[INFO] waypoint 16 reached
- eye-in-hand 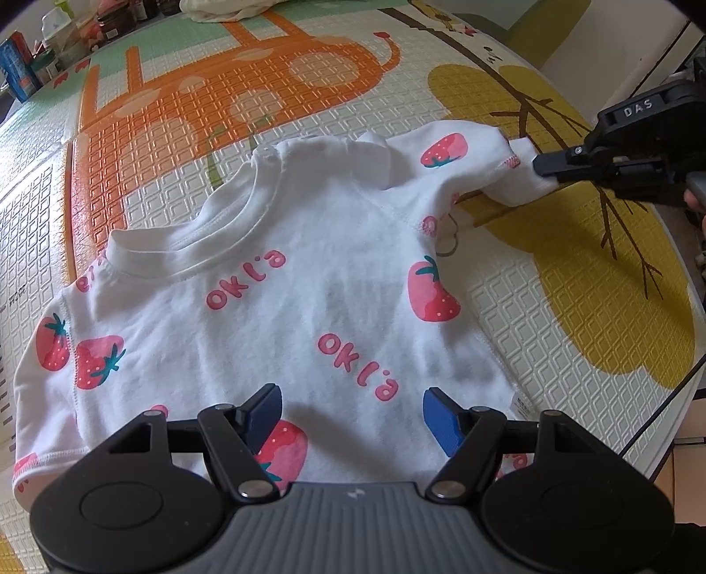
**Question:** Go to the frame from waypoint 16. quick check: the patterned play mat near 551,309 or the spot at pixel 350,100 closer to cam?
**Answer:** The patterned play mat near 551,309

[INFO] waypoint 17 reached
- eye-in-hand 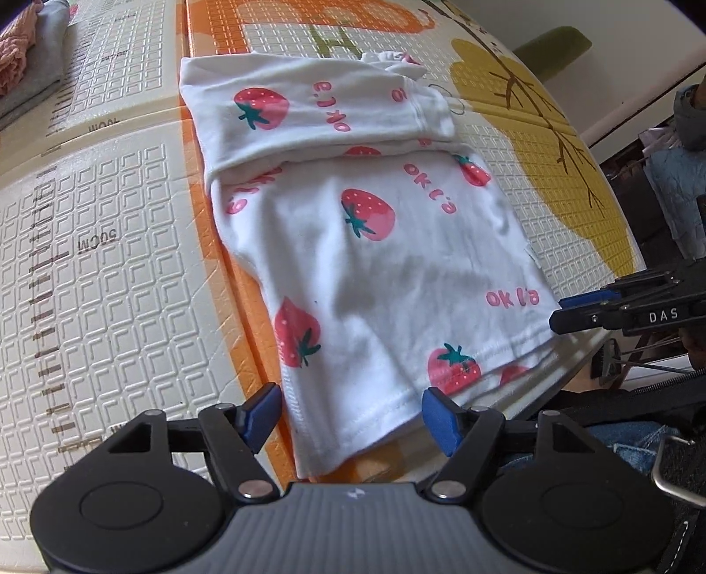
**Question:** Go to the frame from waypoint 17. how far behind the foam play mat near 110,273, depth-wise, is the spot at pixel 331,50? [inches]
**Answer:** 4.5 inches

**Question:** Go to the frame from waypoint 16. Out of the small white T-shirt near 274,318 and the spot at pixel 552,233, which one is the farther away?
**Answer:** The spot at pixel 552,233

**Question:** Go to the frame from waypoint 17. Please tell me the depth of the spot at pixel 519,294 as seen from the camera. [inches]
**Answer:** 9.3 inches

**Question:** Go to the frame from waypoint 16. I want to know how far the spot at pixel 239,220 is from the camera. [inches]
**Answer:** 7.5 inches

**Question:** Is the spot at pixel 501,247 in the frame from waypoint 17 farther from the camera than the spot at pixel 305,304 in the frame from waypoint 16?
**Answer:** Yes

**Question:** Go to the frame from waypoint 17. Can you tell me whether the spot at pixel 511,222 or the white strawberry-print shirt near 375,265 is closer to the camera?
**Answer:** The white strawberry-print shirt near 375,265

